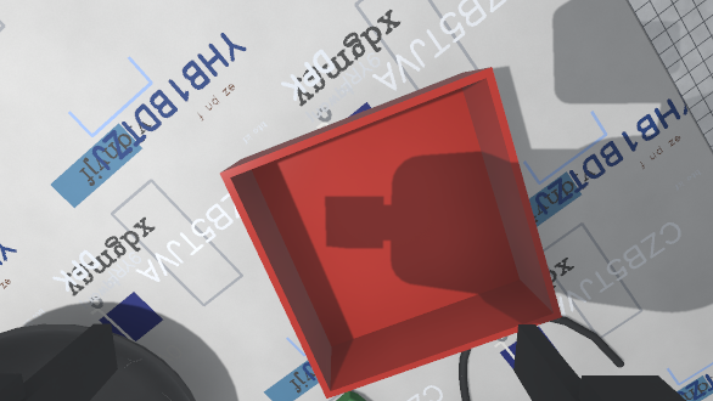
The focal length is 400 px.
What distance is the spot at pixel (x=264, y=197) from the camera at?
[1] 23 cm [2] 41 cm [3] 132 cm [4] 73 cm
[1]
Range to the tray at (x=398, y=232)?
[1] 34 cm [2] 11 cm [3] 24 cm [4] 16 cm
[3]
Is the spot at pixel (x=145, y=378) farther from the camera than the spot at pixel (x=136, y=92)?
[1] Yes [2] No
[1]
